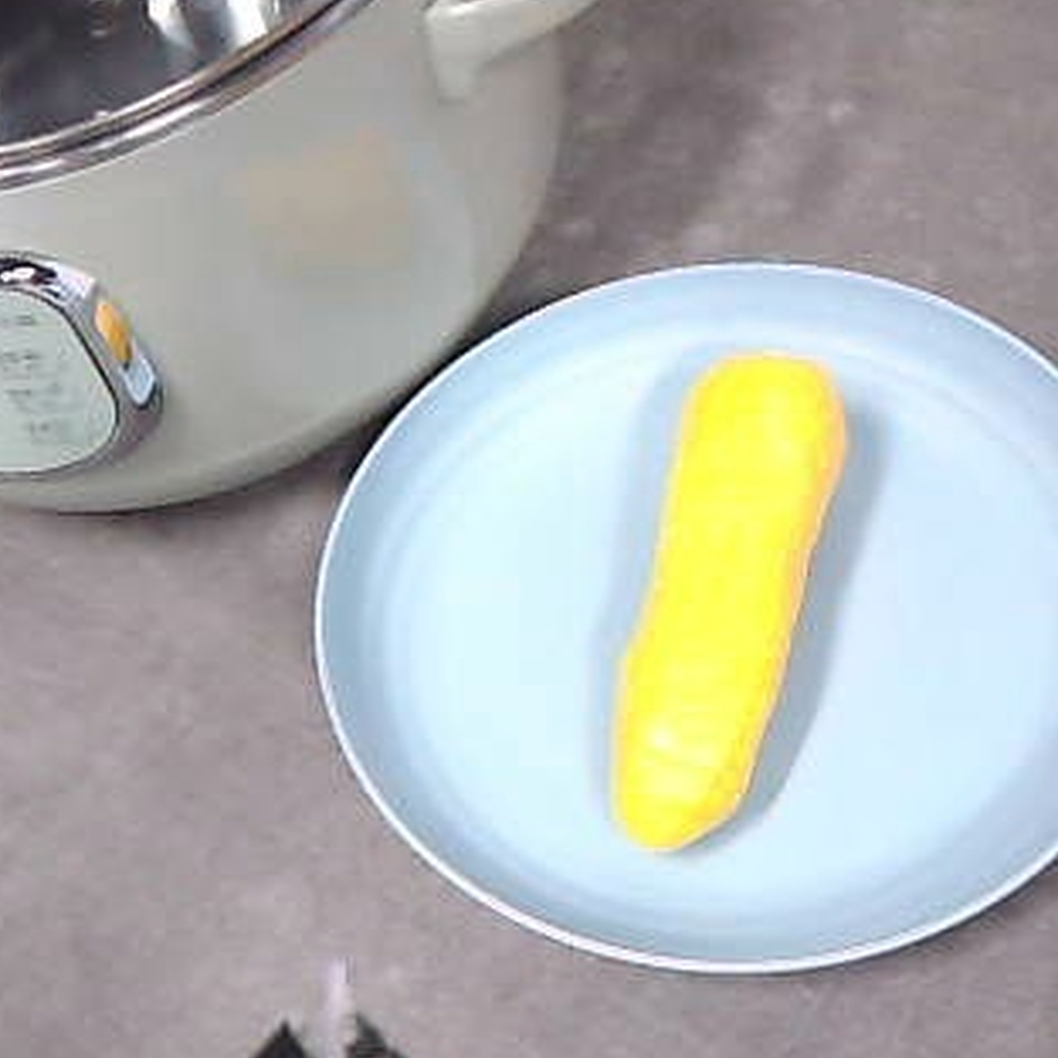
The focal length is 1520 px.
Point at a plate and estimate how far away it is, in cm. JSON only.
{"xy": [1015, 601], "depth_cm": 37.2}
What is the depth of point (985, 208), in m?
0.432
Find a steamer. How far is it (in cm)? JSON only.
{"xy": [69, 208], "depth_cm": 33.2}
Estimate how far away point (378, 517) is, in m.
0.409
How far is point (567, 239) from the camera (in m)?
0.460
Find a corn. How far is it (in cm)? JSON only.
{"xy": [734, 584], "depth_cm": 35.7}
